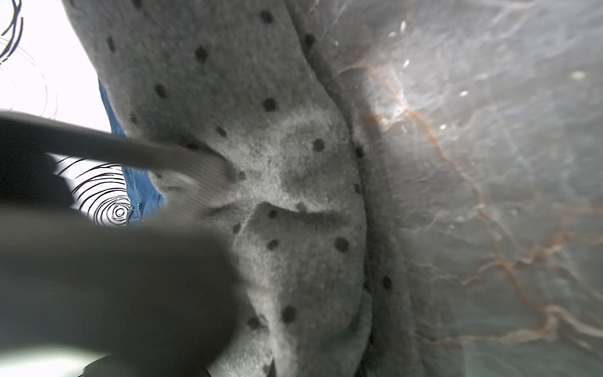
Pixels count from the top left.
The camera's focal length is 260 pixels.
How distant is the surface at x=317, y=64 from the surface at x=502, y=116, in cm? Answer in a sentence.
The distance of the surface at x=502, y=116 from the surface at x=317, y=64 is about 6.2 centimetres.
Is the surface at x=347, y=140 nearer to the point the photo was taken from than the surface at x=502, y=116?
No.
Measure the surface at x=468, y=373 to the surface at x=585, y=221, straight line. Measure in cm. Answer in a sentence.
The surface at x=585, y=221 lies at a distance from the surface at x=468, y=373 of about 5.4 centimetres.
Estimate the extra distance from the camera to the surface at x=468, y=373 compared with the surface at x=585, y=221. Measure in cm. Answer in a sentence.
Subtracting the depth of the surface at x=585, y=221 from that of the surface at x=468, y=373 gives 2.3 centimetres.
Are the camera and the surface at x=370, y=338 less than 4.7 centimetres apart?
No.
Roughly how far is the surface at x=338, y=157 from the surface at x=347, y=140 in the actual scene, in cm? Answer in a sentence.
Measured point to point, the surface at x=338, y=157 and the surface at x=347, y=140 are 0.6 centimetres apart.
What depth would a depth sensor at the camera report for the surface at x=338, y=157, in cm? Answer in a sentence.
The range from the camera to the surface at x=338, y=157 is 9.1 centimetres.
Is the surface at x=317, y=64 less than 5 centimetres out from the lens?
No.
